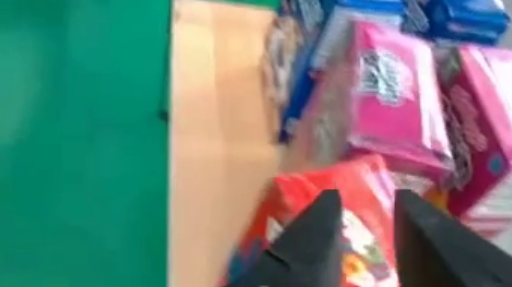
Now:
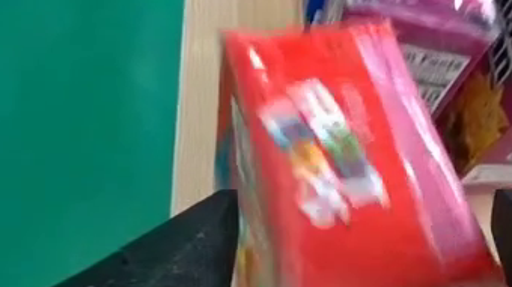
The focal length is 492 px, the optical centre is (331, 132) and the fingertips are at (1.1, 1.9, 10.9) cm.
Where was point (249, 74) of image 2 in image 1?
[292, 202]
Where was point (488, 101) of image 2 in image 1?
[435, 201]
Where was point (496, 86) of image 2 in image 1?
[443, 192]
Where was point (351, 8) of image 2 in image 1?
[353, 146]
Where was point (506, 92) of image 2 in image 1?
[451, 197]
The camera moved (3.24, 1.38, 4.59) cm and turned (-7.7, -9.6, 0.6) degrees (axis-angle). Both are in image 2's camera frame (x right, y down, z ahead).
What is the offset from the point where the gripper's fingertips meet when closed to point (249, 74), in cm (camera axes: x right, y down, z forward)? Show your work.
Same point in image 1: (292, 202)
Lens distortion: small
Corrected for the turn = (292, 202) rotated by (7.7, 9.6, -0.6) degrees = (375, 135)
Disparity in x = 375 − 249 = 126 px
Pixels from centre = 375 − 331 = 44 px
Depth = (focal length × move right − pixels from centre × move ahead) ÷ disparity = (492 × 3.24 − 44 × 4.59) ÷ 126 = (1594.08 − 201.96) ÷ 126 = 1392.12 ÷ 126 = 11.0 cm
Right of the camera = (x − centre x) × depth ÷ focal length = (249 − 331) × 11.0 ÷ 492 = -1.8 cm
Down from the camera = (y − centre y) × depth ÷ focal length = (74 − 132) × 11.0 ÷ 492 = -1.3 cm
Offset = (right, down, depth) − fingertips = (-1.8, -1.3, 11.0) − (1.1, 1.9, 10.9) = (-2.9, -3.2, 0.1) cm
Would the fingertips close on that exact spot? no
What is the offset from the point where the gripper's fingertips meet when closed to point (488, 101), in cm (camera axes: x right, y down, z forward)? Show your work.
Same point in image 1: (435, 201)
Lens distortion: small
Corrected for the turn = (435, 201) rotated by (7.7, 9.6, -0.6) degrees = (524, 135)
Disparity in x = 524 − 488 = 36 px
Pixels from centre = 524 − 331 = 193 px
Depth = (focal length × move right − pixels from centre × move ahead) ÷ disparity = (492 × 3.24 − 193 × 4.59) ÷ 36 = (1594.08 − 885.87) ÷ 36 = 708.21 ÷ 36 = 19.7 cm
Right of the camera = (x − centre x) × depth ÷ focal length = (488 − 331) × 19.7 ÷ 492 = 6.3 cm
Down from the camera = (y − centre y) × depth ÷ focal length = (101 − 132) × 19.7 ÷ 492 = -1.2 cm
Offset = (right, down, depth) − fingertips = (6.3, -1.2, 19.7) − (1.1, 1.9, 10.9) = (5.2, -3.1, 8.8) cm
Would the fingertips close on that exact spot? no
